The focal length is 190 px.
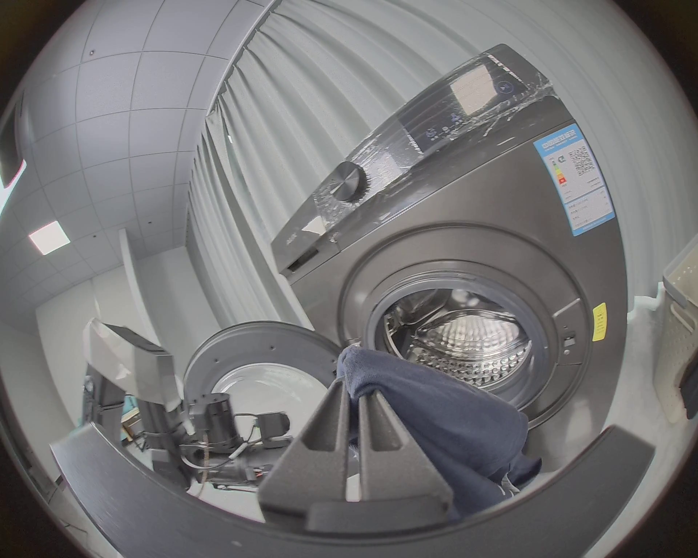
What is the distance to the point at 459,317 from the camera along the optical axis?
529 millimetres

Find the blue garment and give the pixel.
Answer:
(443, 421)

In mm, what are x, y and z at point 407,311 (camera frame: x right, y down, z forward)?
(202, 119, 649)

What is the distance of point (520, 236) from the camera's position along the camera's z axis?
0.17m

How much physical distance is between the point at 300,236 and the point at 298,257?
0.04 m

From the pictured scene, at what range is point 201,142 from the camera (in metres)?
1.45

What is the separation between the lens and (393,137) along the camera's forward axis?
8.11 inches

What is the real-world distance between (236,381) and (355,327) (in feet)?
0.92

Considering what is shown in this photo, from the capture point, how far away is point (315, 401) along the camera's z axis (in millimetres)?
354

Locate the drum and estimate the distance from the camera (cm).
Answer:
(466, 342), 52.3 cm

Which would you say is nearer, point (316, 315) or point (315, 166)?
point (316, 315)

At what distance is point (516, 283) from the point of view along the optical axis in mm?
190

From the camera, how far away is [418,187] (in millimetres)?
213

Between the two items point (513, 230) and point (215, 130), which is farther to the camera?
point (215, 130)

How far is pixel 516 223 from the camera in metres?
0.16

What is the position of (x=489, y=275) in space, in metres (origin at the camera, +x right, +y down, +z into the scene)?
(0.177, -0.004, 0.208)

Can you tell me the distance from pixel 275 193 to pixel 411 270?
118.7 centimetres

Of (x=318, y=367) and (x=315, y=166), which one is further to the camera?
(x=315, y=166)

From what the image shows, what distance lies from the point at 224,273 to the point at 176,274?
7.530 ft
